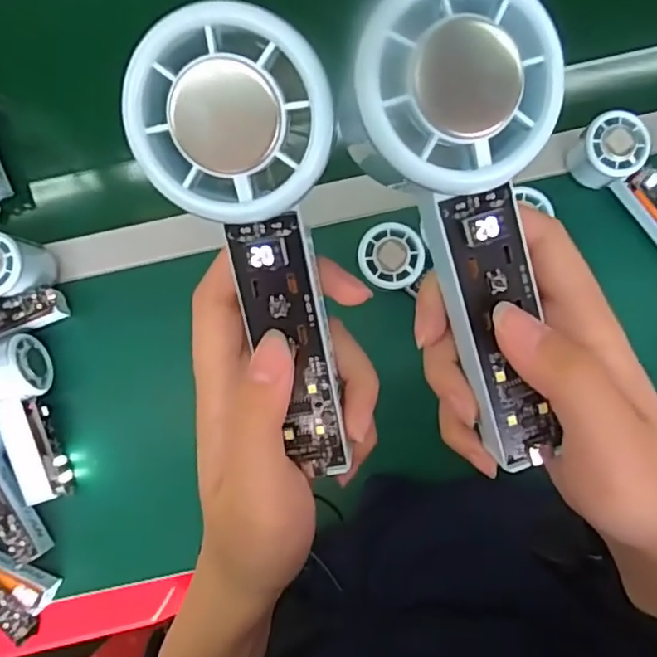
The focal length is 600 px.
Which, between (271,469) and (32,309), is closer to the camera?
(271,469)

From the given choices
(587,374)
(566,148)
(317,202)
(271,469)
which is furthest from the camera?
(566,148)

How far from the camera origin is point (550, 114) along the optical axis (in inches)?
6.44

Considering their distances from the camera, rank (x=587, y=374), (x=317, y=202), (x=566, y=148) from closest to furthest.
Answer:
(x=587, y=374) → (x=317, y=202) → (x=566, y=148)

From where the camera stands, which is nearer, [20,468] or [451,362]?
[451,362]

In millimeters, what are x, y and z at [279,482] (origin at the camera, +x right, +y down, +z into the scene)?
(-16, 51, 200)

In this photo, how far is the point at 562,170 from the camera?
563 mm

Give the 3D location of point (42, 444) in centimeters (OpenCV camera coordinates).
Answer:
(-26.1, 10.7, 58.0)

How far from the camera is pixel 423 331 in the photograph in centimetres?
21.2

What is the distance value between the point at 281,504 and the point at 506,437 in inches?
3.11

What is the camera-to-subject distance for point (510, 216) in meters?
0.185

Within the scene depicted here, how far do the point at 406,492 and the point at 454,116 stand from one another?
37.4 centimetres

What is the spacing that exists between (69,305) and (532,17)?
553 millimetres

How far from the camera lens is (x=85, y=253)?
0.621 meters

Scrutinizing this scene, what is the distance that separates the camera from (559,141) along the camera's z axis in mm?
561

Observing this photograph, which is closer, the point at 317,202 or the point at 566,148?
the point at 317,202

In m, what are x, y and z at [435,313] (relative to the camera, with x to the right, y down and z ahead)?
(0.039, -0.006, 0.211)

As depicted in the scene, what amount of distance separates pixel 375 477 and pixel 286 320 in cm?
36.2

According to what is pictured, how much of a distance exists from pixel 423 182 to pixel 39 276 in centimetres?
51.6

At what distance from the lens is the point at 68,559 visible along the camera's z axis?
59.6 cm

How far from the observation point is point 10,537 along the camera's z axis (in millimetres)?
560

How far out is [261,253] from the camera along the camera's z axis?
0.628ft

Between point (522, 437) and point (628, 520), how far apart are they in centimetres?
4.2
